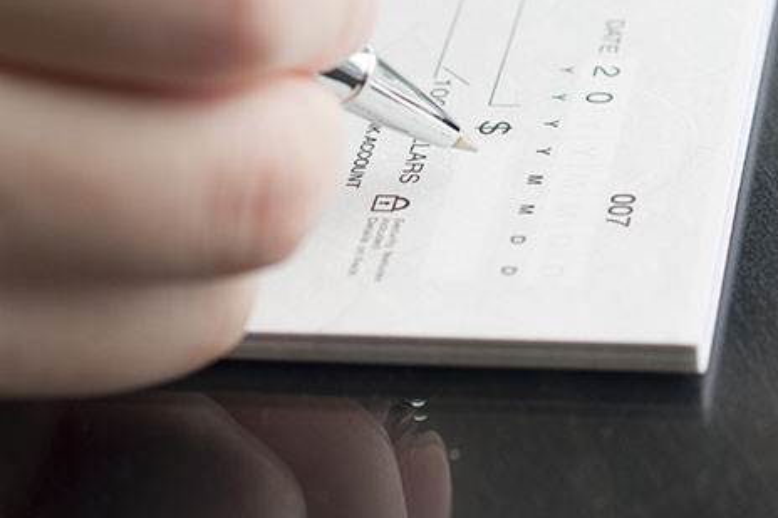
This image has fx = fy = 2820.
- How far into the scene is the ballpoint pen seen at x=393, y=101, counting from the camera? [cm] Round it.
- The distance between the lens and the ballpoint pen seen at x=393, y=101 is 32 cm.
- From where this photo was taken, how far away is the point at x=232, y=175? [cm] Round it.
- The depth of the point at x=232, y=175 is 28 cm.
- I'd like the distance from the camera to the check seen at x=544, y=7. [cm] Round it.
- The picture puts the check seen at x=544, y=7 at a depth of 35 cm.
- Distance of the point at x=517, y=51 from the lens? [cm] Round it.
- Along the camera's viewing axis, the point at x=517, y=51 is 35 cm out.
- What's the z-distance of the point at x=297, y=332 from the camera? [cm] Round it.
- From where the picture was taken, the point at x=297, y=332 is about 31 cm away.
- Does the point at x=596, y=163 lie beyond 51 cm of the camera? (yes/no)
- No.
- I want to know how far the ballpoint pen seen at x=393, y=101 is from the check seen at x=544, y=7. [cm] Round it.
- The distance of the ballpoint pen seen at x=393, y=101 from the check seen at x=544, y=7 is about 4 cm.
